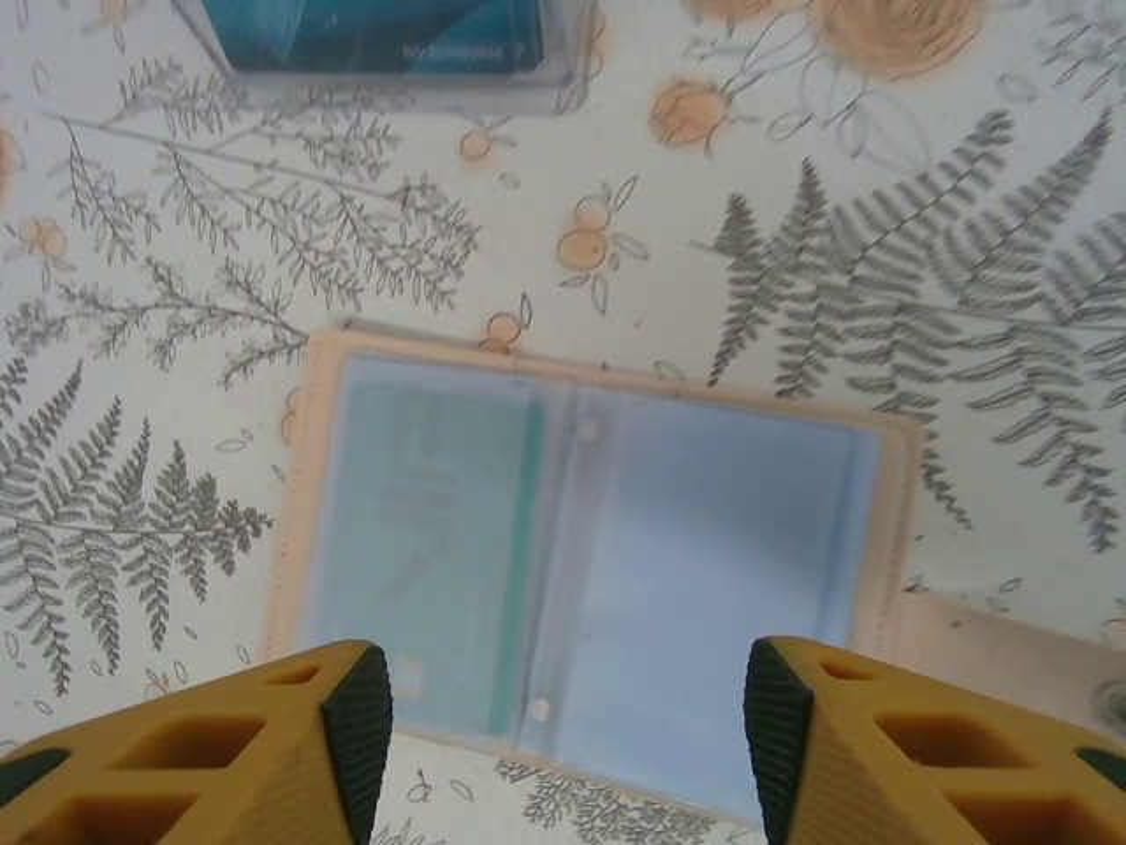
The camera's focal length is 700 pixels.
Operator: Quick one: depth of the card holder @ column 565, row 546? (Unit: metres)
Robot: 0.176 metres
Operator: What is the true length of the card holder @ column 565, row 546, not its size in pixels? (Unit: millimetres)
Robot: 156 millimetres
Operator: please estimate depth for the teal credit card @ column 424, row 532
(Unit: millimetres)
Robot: 183 millimetres
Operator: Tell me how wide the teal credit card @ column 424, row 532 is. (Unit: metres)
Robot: 0.058 metres
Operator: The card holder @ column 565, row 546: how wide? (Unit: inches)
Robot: 4.0 inches
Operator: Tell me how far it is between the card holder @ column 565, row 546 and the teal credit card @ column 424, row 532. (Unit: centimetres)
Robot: 3.8 centimetres
